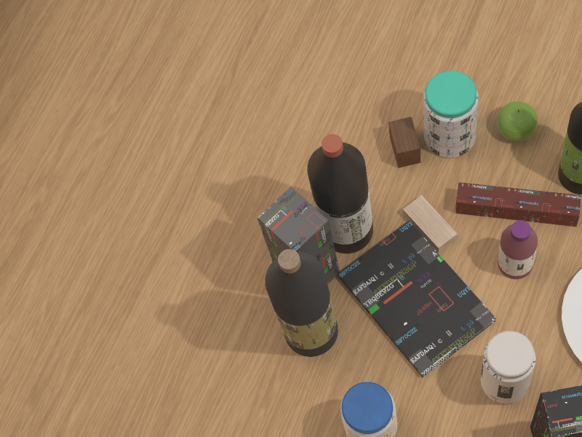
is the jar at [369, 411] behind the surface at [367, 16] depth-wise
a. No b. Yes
a. No
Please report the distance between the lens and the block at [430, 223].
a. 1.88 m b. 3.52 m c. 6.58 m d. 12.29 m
a. 1.88 m
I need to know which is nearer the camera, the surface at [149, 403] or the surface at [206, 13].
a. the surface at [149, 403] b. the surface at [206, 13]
a. the surface at [149, 403]
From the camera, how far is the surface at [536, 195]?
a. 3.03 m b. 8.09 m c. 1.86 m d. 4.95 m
c. 1.86 m
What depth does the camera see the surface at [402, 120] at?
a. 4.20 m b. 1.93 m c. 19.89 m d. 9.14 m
b. 1.93 m
